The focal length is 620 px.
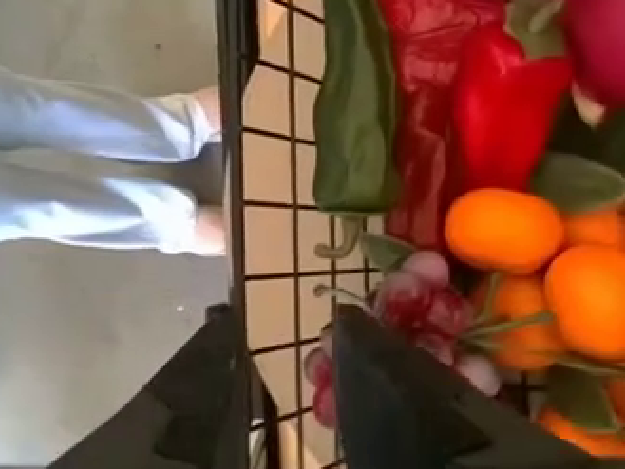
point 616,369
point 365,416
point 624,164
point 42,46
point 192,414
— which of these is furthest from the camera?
point 42,46

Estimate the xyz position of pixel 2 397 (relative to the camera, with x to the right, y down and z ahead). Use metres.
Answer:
(-0.764, 0.406, 1.422)

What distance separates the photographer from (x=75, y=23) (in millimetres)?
1480

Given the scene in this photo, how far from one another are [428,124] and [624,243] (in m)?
0.087

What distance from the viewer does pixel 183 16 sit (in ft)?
4.395

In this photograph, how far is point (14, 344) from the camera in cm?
140.5

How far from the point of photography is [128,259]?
126.6 centimetres

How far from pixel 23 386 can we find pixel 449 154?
1.415 metres

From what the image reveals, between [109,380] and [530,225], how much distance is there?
3.970 feet

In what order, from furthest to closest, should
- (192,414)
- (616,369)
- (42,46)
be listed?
(42,46)
(616,369)
(192,414)

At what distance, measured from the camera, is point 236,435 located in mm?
77

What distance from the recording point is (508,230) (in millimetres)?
248

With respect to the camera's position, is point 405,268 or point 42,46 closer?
point 405,268

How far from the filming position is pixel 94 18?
4.762 ft

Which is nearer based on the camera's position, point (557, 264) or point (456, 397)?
point (456, 397)

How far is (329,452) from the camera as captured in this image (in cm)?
32.8

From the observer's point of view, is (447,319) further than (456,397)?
Yes

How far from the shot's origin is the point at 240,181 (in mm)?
234

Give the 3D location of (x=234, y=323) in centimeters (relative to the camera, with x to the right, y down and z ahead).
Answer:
(-1.2, 1.4, 9.6)

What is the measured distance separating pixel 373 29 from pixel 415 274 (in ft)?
0.338

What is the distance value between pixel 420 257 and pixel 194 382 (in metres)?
0.193

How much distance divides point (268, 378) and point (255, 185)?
0.368 ft

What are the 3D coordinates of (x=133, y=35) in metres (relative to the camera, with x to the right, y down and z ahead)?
(-0.422, -0.473, 1.402)
